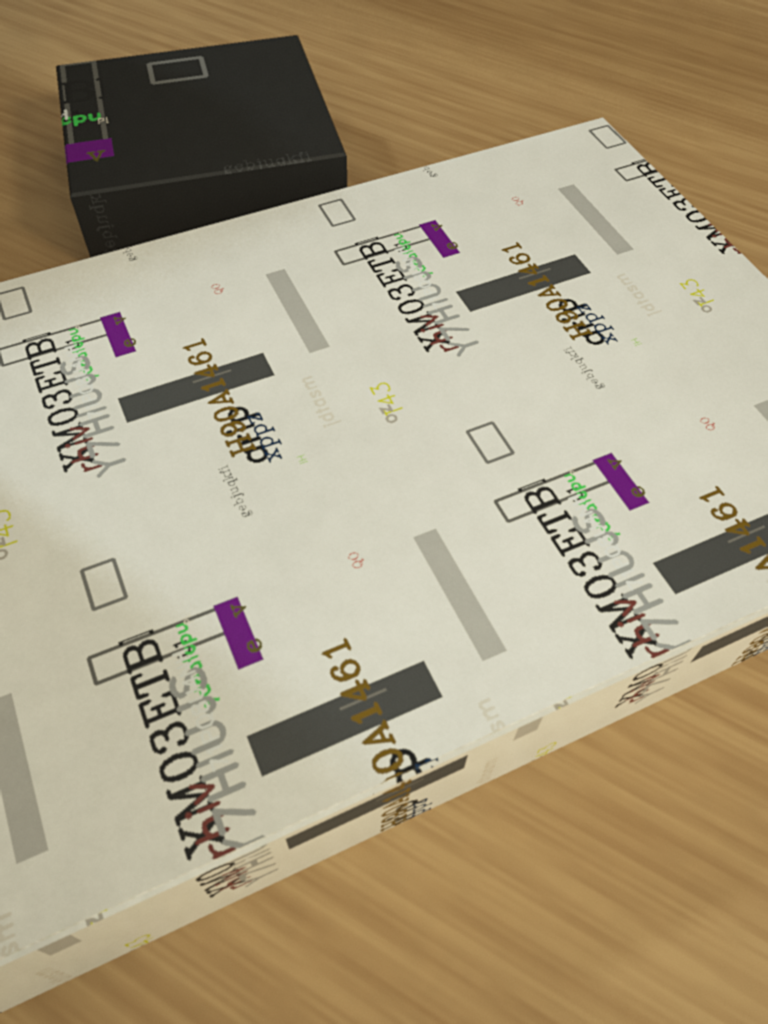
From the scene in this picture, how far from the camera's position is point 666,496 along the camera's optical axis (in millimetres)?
193

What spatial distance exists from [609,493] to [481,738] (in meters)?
0.064

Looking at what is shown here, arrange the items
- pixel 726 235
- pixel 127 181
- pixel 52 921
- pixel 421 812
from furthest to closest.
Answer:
pixel 726 235
pixel 127 181
pixel 421 812
pixel 52 921

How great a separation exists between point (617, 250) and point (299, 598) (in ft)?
0.444

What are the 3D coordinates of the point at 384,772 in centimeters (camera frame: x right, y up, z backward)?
(0.0, -4.7, -15.8)

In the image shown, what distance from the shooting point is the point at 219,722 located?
16.3 cm

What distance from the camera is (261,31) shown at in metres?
0.360

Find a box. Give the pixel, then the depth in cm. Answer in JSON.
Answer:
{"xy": [193, 139], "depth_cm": 27.1}

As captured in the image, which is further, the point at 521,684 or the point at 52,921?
the point at 521,684

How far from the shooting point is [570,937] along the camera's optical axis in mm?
172

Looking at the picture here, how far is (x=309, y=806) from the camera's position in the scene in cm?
15.4

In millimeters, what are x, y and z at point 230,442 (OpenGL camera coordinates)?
(-35, 16, -200)

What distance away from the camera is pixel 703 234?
9.54 inches

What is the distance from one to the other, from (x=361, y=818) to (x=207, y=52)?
0.261 metres

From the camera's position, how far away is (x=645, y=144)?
12.58 inches

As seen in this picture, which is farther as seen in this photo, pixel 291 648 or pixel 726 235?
pixel 726 235

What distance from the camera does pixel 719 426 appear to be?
20.4cm

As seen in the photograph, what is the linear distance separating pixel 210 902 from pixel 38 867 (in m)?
0.035
